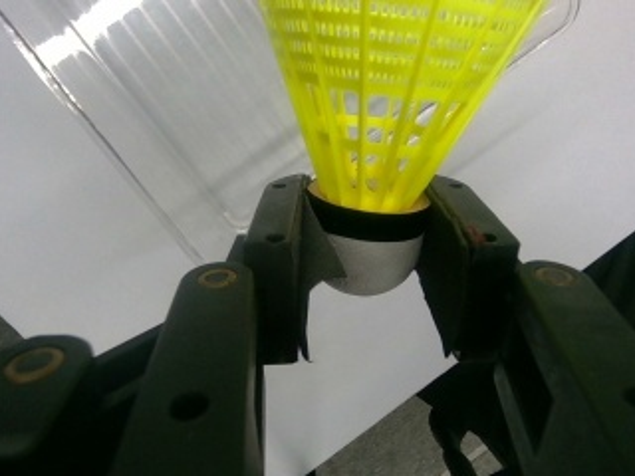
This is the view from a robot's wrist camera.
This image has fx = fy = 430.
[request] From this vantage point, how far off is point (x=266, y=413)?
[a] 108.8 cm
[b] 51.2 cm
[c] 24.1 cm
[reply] c
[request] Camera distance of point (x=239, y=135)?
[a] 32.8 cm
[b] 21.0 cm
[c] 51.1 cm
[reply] b
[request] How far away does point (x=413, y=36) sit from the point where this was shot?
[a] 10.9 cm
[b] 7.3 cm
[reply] b
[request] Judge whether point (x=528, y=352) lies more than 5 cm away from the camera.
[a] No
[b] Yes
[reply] b
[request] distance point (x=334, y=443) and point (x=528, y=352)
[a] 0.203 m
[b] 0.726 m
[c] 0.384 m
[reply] a
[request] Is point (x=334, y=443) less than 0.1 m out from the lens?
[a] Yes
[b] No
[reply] b
